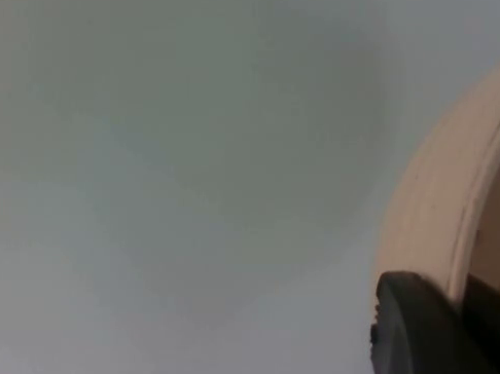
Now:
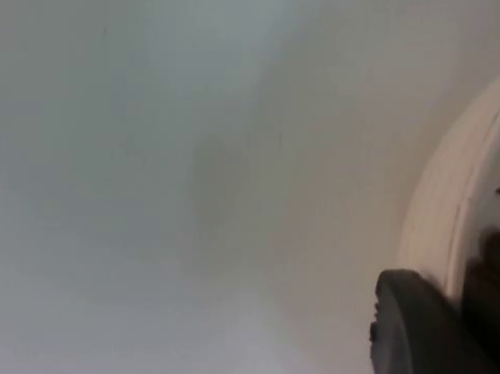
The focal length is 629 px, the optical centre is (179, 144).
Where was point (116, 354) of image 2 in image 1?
[80, 215]
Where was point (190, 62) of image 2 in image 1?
[133, 49]
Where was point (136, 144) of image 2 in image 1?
[99, 93]
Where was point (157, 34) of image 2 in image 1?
[115, 32]
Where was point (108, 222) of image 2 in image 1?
[80, 137]
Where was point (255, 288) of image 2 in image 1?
[163, 182]
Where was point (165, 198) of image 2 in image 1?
[114, 126]
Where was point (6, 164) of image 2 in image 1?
[23, 99]
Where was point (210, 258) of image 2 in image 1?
[138, 162]
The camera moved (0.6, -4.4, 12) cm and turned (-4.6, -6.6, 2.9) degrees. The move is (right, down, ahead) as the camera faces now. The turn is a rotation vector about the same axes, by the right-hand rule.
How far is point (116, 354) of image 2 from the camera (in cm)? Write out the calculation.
Match in image 1: (80, 215)
Lens distortion: small
Without the rotation = (80, 215) rotated by (4.6, 6.6, -2.9) degrees = (156, 167)
Shift in y = 167 - 354 = -187 px
Pixels from centre = 167 - 144 = 23 px
Depth = (focal length * move down - pixels from centre * move ahead) / shift = (629 * (-4.4) - 23 * 12) / (-187) = (-2767.6 - 276) / (-187) = -3043.6 / (-187) = 16.3 cm
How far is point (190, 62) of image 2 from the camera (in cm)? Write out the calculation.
Match in image 1: (133, 49)
Lens distortion: small
Without the rotation = (133, 49) rotated by (4.6, 6.6, -2.9) degrees = (199, -3)
Shift in y = -3 - 62 = -65 px
Pixels from centre = -3 - 144 = -147 px
Depth = (focal length * move down - pixels from centre * move ahead) / shift = (629 * (-4.4) - (-147) * 12) / (-65) = (-2767.6 - (-1764)) / (-65) = -1003.6 / (-65) = 15.4 cm
